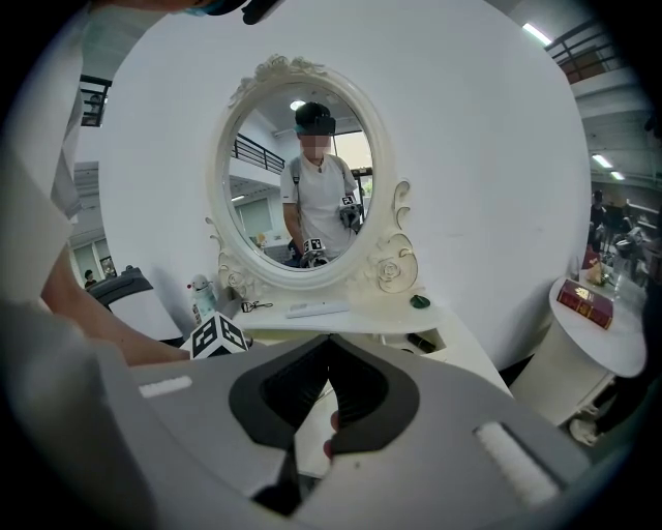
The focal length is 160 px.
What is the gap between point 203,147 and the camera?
1.158 ft

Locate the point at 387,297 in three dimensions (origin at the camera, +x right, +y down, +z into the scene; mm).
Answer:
(168, 114, 443)

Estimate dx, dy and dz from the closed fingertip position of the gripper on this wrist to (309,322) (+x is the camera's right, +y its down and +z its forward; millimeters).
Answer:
(-48, 115, 290)

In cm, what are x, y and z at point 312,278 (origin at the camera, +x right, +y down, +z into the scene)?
(-5.2, 5.7, 45.0)

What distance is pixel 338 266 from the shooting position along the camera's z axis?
43.1 centimetres

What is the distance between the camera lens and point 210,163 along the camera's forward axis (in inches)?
14.45

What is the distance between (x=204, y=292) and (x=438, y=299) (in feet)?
2.740

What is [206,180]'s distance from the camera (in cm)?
38.6

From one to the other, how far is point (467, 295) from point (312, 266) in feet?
1.803

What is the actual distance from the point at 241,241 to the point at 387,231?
439mm

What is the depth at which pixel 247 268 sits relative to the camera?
1.535ft

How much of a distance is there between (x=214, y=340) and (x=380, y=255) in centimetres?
39.3

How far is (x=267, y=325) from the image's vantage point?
0.401 m

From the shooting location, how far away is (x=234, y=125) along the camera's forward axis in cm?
35.1

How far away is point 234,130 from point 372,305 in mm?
684

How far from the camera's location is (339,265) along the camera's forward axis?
0.430m

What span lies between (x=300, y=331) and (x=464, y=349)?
489 mm

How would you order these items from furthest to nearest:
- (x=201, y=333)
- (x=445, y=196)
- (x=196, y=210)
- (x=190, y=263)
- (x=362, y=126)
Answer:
(x=190, y=263) → (x=196, y=210) → (x=445, y=196) → (x=362, y=126) → (x=201, y=333)

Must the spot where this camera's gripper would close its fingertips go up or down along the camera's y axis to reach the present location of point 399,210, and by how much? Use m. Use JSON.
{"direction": "up", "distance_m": 0.174}

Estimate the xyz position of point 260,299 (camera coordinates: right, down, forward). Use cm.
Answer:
(-24.7, 14.2, 51.2)

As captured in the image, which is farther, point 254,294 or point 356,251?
point 254,294

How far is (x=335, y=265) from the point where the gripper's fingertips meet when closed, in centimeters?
33.2

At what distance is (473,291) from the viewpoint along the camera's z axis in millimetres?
439

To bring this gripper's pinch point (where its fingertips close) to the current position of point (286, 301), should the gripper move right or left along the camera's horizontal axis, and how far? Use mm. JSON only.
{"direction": "left", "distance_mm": 138}

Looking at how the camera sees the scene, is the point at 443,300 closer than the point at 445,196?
No

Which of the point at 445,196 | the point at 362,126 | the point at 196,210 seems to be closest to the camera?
the point at 362,126

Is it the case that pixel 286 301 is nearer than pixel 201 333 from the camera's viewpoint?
No
